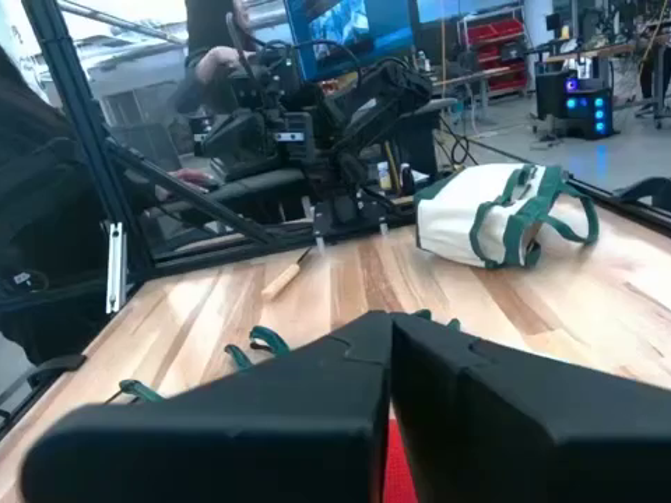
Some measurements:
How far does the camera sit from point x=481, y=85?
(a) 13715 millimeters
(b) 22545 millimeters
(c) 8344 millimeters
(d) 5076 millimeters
(d) 5076 millimeters
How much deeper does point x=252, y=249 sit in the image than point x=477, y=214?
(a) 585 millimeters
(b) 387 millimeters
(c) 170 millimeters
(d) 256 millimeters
(d) 256 millimeters
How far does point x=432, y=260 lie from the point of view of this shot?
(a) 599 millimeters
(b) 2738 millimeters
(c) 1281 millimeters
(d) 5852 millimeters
(a) 599 millimeters
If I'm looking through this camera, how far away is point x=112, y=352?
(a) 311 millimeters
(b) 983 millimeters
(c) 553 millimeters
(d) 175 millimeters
(c) 553 millimeters
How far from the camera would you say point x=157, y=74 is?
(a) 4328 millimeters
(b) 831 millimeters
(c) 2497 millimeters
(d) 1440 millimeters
(a) 4328 millimeters
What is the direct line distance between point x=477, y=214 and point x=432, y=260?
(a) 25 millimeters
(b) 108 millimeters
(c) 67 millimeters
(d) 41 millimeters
(b) 108 millimeters
